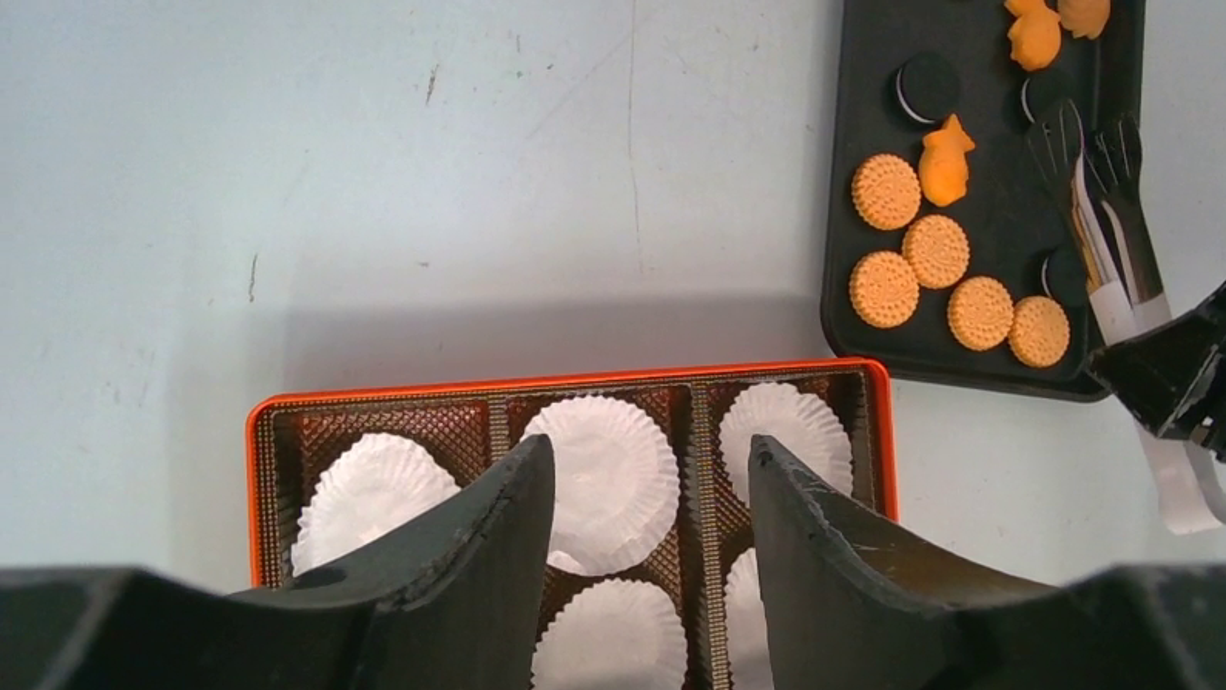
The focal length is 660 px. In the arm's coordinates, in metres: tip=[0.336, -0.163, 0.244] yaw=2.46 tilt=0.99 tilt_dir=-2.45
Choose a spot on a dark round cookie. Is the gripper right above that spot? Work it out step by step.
Dark round cookie: pixel (929, 88)
Spot straight below the gripper: (540, 439)
Offset right in the image ≈ 0.254 m
Offset up in the image ≈ 0.230 m
Image right, in the arm's axes = (cos(yaw), sin(yaw)) = (cos(2.46), sin(2.46)) = (-0.777, 0.630)
Image up, in the arm's axes = (-sin(yaw), cos(yaw)) = (-0.630, -0.777)
Move = offset right × image right + offset up × image up = 0.254 × (-0.777, 0.630) + 0.230 × (-0.630, -0.777) = (-0.342, -0.019) m
Target = tip + move = (0.336, -0.163) + (-0.342, -0.019) = (-0.006, -0.182) m
Distance to move = √((-0.342)² + (-0.019)²) = 0.343 m
Lined up (within 0.02 m)? 0.343 ≥ 0.02, so no
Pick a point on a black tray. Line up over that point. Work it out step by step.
Black tray: pixel (1006, 215)
Spot straight below the gripper: (540, 439)
Offset right in the image ≈ 0.323 m
Offset up in the image ≈ 0.153 m
Image right, in the arm's axes = (cos(yaw), sin(yaw)) = (cos(2.46), sin(2.46)) = (-0.777, 0.630)
Image up, in the arm's axes = (-sin(yaw), cos(yaw)) = (-0.630, -0.777)
Move = offset right × image right + offset up × image up = 0.323 × (-0.777, 0.630) + 0.153 × (-0.630, -0.777) = (-0.347, 0.085) m
Target = tip + move = (0.336, -0.163) + (-0.347, 0.085) = (-0.011, -0.078) m
Distance to move = √((-0.347)² + 0.085²) = 0.357 m
Lined up already (within 0.02 m)? 0.357 ≥ 0.02, so no
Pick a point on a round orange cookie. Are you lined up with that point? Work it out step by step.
Round orange cookie: pixel (882, 284)
Spot straight below the gripper: (540, 439)
Offset right in the image ≈ 0.213 m
Offset up in the image ≈ 0.096 m
Image right, in the arm's axes = (cos(yaw), sin(yaw)) = (cos(2.46), sin(2.46)) = (-0.777, 0.630)
Image up, in the arm's axes = (-sin(yaw), cos(yaw)) = (-0.630, -0.777)
Move = offset right × image right + offset up × image up = 0.213 × (-0.777, 0.630) + 0.096 × (-0.630, -0.777) = (-0.226, 0.060) m
Target = tip + move = (0.336, -0.163) + (-0.226, 0.060) = (0.110, -0.103) m
Distance to move = √((-0.226)² + 0.060²) = 0.234 m
Lined up (within 0.02 m)? 0.234 ≥ 0.02, so no
